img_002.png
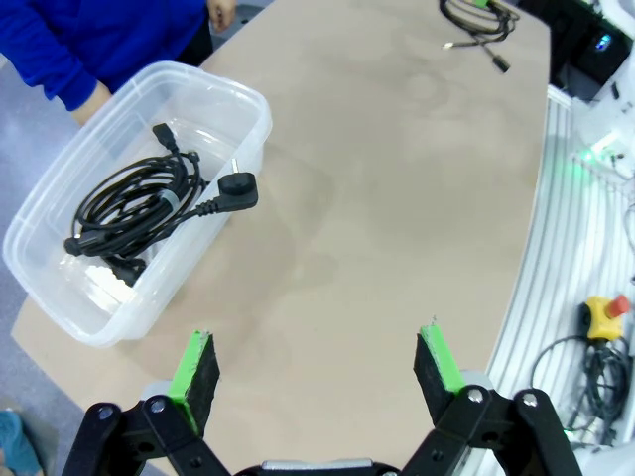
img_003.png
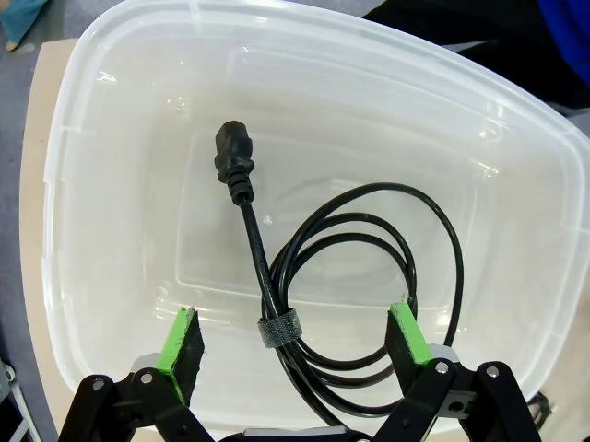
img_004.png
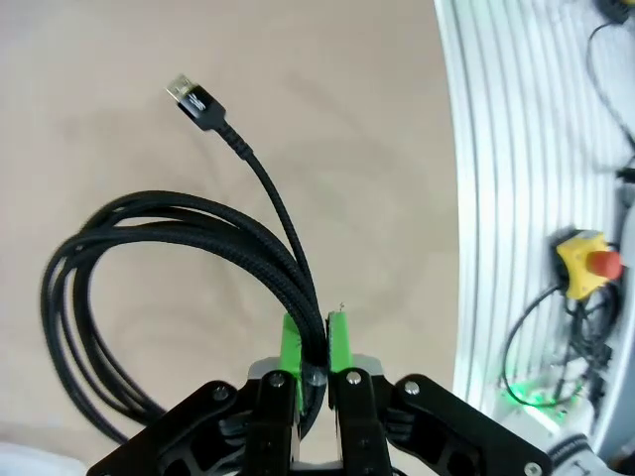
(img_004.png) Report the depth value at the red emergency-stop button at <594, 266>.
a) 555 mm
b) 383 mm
b

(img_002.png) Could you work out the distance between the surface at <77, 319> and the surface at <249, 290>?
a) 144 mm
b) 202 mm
b

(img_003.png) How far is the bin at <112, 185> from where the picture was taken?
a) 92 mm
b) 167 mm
b

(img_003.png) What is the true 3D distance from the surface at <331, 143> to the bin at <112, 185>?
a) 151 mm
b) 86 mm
a

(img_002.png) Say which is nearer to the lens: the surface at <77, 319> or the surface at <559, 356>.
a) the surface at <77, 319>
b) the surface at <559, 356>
a

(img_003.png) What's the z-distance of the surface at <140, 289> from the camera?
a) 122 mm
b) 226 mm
b

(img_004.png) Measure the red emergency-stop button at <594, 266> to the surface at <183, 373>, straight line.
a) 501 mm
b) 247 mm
a

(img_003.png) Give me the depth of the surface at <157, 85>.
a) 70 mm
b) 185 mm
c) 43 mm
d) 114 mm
b

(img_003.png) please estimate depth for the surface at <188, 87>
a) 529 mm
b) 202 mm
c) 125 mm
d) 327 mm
b

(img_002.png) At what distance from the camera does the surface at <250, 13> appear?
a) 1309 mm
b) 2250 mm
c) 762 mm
a

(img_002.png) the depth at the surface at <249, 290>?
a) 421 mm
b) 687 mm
a

